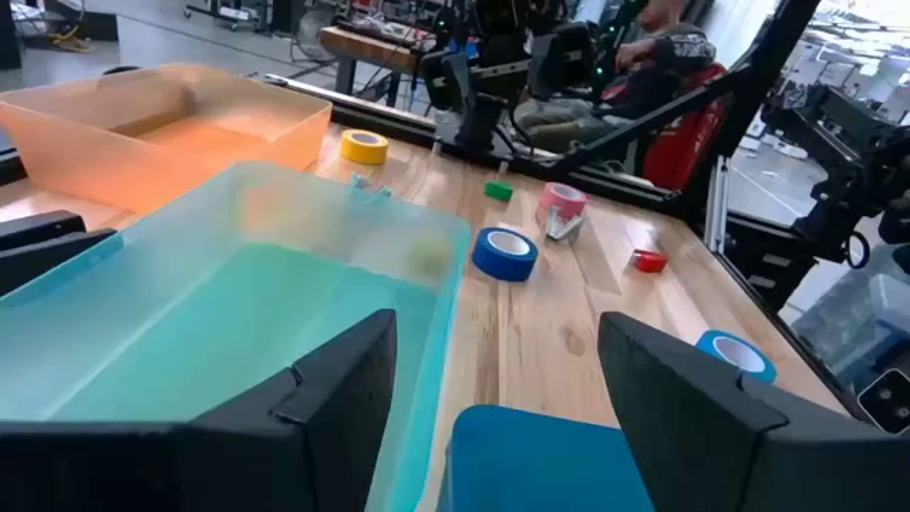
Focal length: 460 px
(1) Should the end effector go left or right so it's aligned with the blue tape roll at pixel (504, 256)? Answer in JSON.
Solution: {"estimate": "right"}
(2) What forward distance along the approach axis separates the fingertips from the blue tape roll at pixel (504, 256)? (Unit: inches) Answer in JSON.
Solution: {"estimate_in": 11.5}
